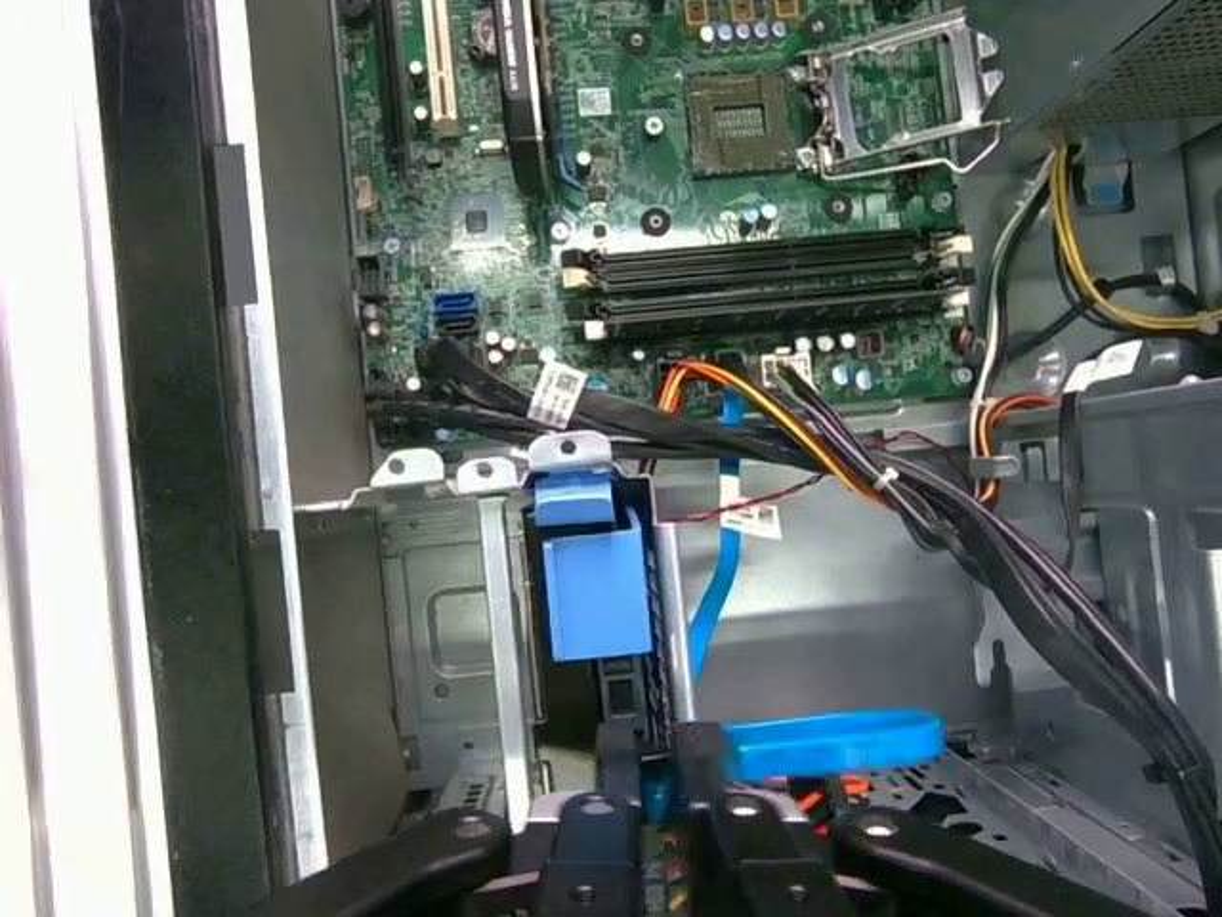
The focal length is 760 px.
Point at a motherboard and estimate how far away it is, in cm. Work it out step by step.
Location: (592, 190)
Opposite edges: (352, 204), (955, 204)
Apparent size = 955 - 352 = 603 px
Physical size ~ 24.2 cm
Depth = focal length * physical size / apparent size = 760 * 24.2 / 603 = 30.5 cm
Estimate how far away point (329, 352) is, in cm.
24.1
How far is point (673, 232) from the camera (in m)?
0.304
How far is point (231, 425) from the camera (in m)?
0.143
